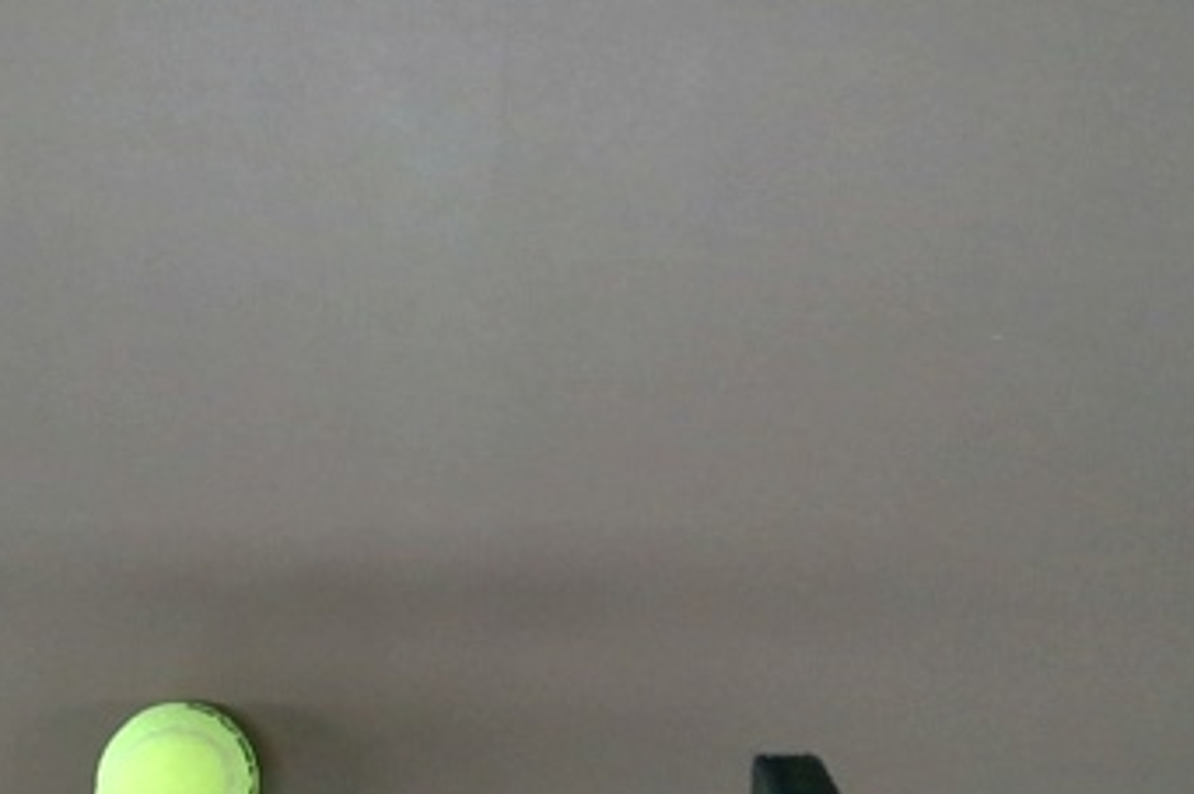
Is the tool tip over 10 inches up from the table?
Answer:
yes
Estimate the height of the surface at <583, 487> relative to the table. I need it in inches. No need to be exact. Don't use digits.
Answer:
zero inches
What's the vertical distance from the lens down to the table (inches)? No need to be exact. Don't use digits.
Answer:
twenty-three inches
